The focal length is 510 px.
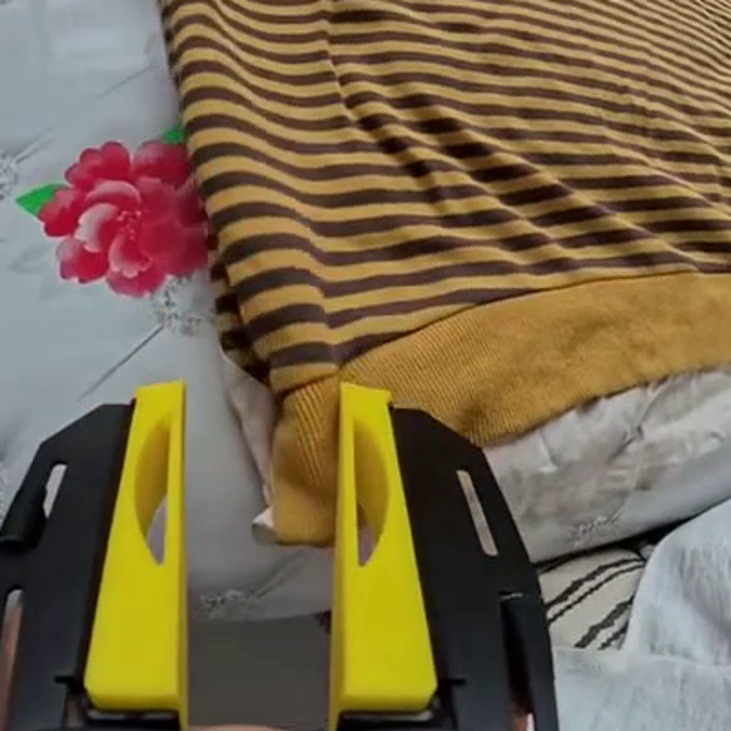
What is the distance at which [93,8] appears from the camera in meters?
0.19

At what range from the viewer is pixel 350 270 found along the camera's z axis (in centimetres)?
19.2

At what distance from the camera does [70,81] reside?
18.3 centimetres

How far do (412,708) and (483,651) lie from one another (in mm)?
14

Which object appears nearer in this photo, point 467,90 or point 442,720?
point 442,720

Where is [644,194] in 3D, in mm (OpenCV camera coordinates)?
(152, -91, 250)

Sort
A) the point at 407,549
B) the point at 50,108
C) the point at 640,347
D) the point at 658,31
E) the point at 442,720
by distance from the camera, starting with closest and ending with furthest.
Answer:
1. the point at 442,720
2. the point at 407,549
3. the point at 50,108
4. the point at 640,347
5. the point at 658,31

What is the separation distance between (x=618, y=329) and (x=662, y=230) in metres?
0.08

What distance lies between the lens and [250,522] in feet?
0.58

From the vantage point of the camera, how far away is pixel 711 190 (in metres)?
0.27

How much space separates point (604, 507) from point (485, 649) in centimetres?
18.7

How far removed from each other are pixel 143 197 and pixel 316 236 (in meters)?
0.07

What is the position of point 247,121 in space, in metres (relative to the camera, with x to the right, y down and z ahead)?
(-0.043, -0.096, 0.184)

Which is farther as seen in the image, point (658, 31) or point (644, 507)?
point (658, 31)

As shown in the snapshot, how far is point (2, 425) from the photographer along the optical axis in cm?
15.1

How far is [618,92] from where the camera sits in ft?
0.87

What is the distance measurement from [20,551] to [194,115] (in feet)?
0.56

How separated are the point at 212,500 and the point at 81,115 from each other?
170 millimetres

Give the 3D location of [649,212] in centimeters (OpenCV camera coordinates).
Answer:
(15.4, -8.1, 25.0)

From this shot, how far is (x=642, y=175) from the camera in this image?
251 mm

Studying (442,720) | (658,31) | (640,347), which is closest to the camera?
(442,720)

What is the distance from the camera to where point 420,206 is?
8.23 inches

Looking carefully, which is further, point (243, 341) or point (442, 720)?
point (243, 341)
